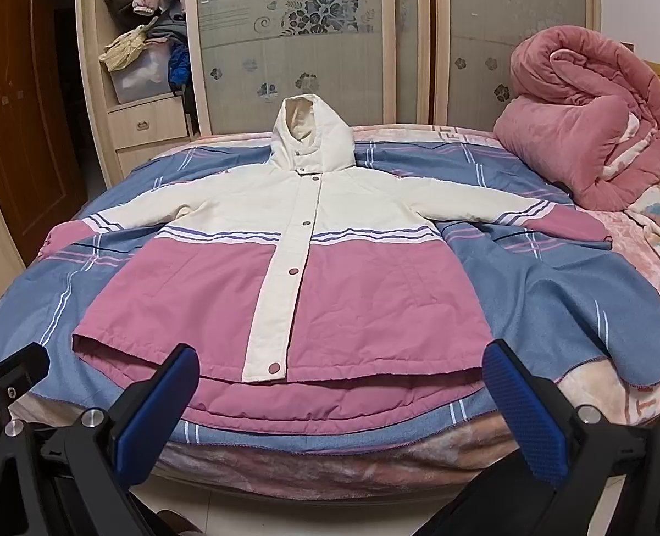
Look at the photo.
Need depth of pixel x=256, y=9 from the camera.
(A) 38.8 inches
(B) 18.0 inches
A

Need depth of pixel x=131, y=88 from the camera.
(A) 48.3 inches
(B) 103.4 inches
A

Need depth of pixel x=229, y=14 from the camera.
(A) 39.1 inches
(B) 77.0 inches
A

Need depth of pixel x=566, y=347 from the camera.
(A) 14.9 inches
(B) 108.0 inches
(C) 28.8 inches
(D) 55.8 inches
A

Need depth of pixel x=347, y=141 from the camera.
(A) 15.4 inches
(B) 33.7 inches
B

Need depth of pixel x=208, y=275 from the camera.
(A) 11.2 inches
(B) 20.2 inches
B

